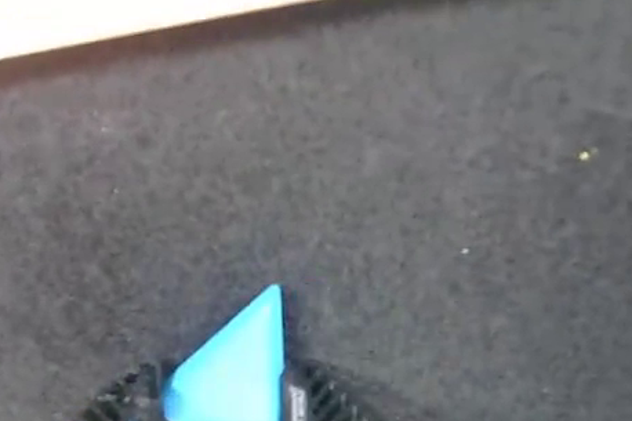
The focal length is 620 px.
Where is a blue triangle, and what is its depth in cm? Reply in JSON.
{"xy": [240, 405], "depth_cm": 11.5}
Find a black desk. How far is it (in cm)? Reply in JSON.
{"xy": [526, 184], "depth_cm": 9.9}
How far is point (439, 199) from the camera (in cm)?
10.2
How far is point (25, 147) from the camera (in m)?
0.105
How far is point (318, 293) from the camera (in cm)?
11.2
